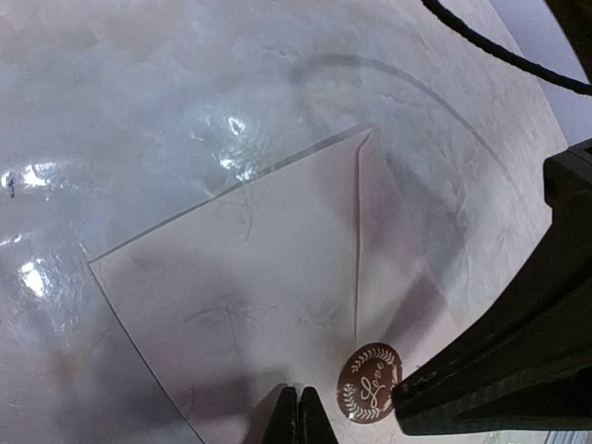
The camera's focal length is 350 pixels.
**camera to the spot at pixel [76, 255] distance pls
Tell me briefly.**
Somewhere near 3 inches.

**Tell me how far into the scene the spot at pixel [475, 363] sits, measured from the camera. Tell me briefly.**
It's roughly 3 inches from the lens.

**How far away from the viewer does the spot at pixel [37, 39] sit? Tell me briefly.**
It's roughly 3 inches from the lens.

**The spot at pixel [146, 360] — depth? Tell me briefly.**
Close to 3 inches.

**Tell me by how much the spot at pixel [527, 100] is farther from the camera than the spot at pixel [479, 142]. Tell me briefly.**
Something like 4 inches.

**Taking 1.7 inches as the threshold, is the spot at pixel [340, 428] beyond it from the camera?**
Yes.

